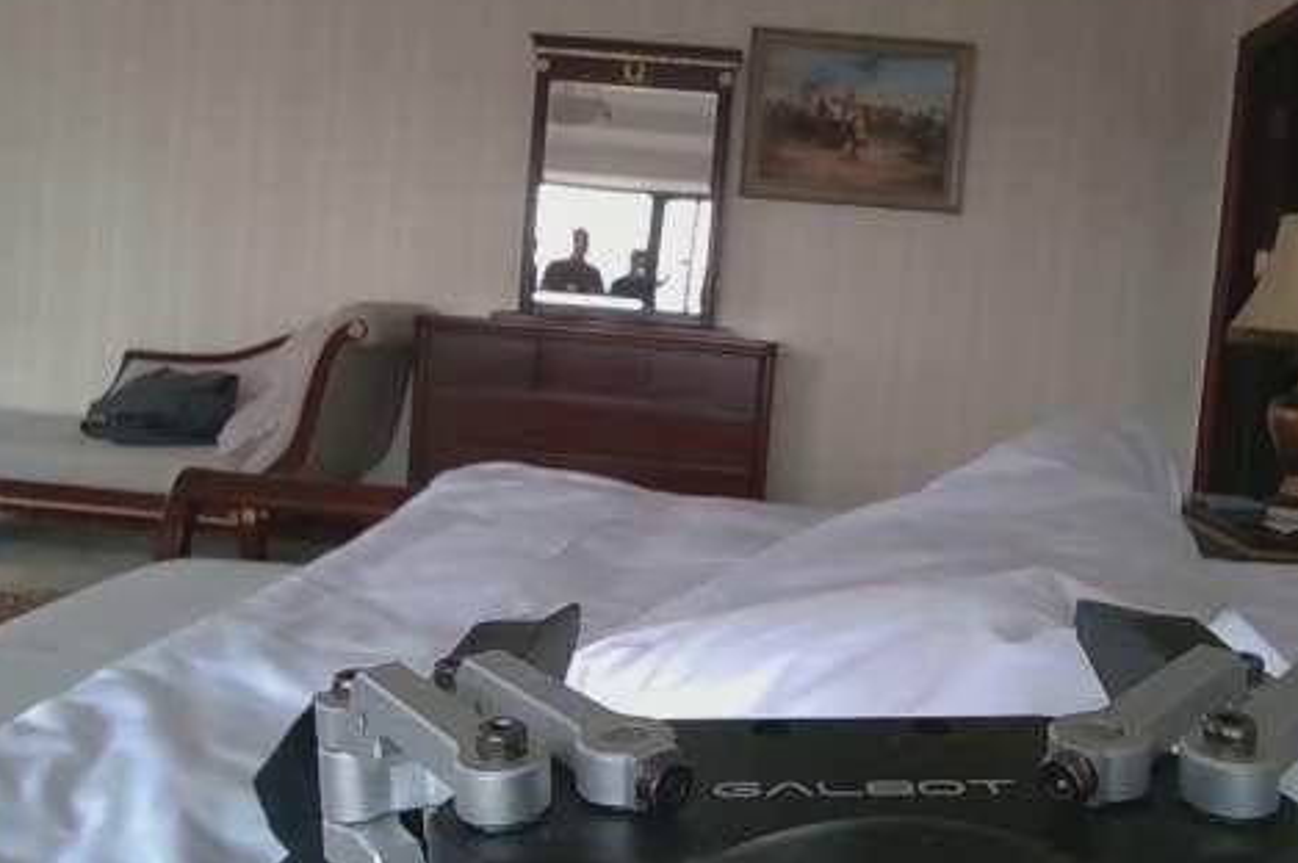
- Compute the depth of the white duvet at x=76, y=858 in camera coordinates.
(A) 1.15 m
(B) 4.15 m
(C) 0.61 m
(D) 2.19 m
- (C) 0.61 m
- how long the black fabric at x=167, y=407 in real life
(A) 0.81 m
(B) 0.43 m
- (B) 0.43 m
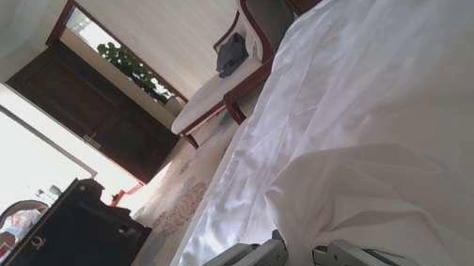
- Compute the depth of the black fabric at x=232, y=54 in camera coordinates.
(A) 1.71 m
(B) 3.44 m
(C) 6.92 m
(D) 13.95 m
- (B) 3.44 m
